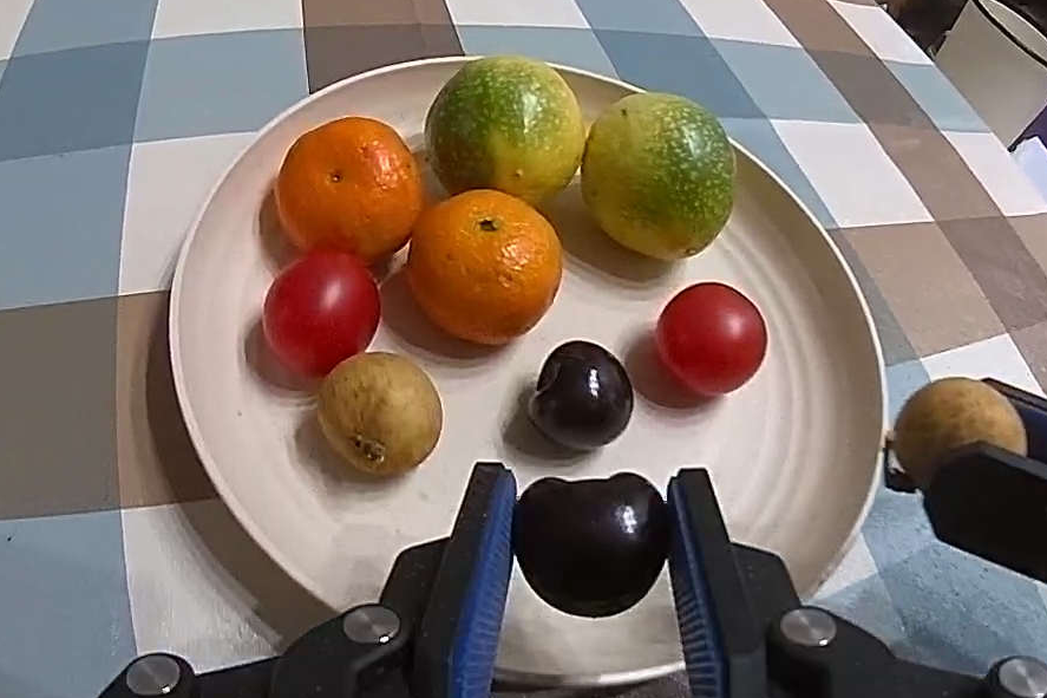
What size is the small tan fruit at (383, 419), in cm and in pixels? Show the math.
Physical span ≈ 2.8 cm
Edges: (352, 357), (408, 469)
Apparent span = √((408 − 352)² + (469 − 357)²) = 125 px
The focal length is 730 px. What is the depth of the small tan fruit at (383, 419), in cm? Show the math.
Depth = focal length × physical span / apparent span = 730 × 2.8 / 125 = 16.4 cm
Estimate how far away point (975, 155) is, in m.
0.377
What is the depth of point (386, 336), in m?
0.195
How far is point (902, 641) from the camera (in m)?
0.184
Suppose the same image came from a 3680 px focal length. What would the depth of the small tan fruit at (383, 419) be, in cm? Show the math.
Depth = focal length × physical span / apparent span = 3680 × 2.8 / 125 = 82.4 cm
